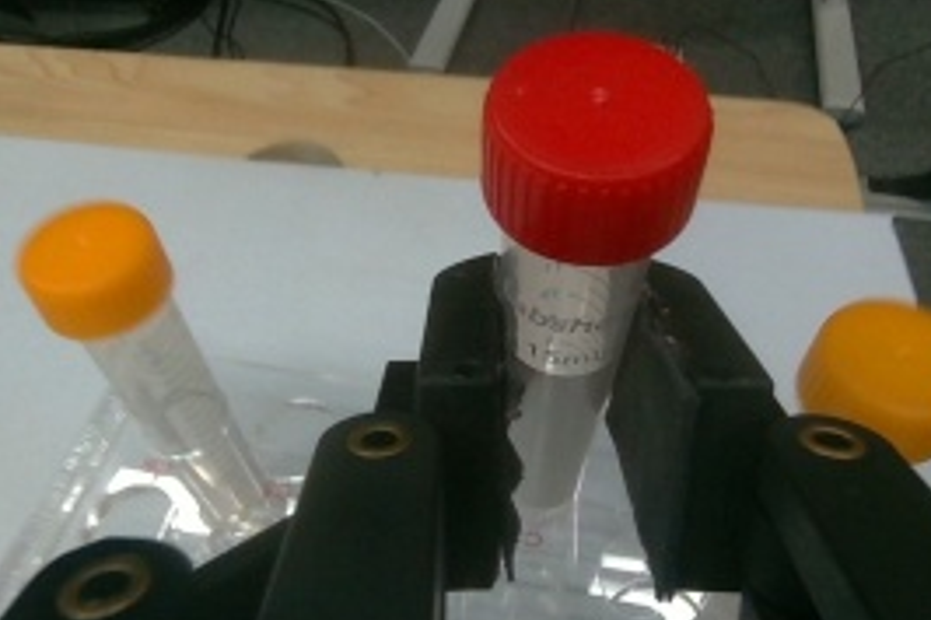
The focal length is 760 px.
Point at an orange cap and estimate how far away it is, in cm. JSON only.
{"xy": [890, 376], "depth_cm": 9.7}
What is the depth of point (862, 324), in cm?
10.3
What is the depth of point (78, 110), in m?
0.38
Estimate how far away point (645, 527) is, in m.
0.09
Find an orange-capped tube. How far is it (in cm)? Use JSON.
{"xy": [92, 260], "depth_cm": 11.5}
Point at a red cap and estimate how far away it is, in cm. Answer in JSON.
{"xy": [596, 131], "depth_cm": 6.4}
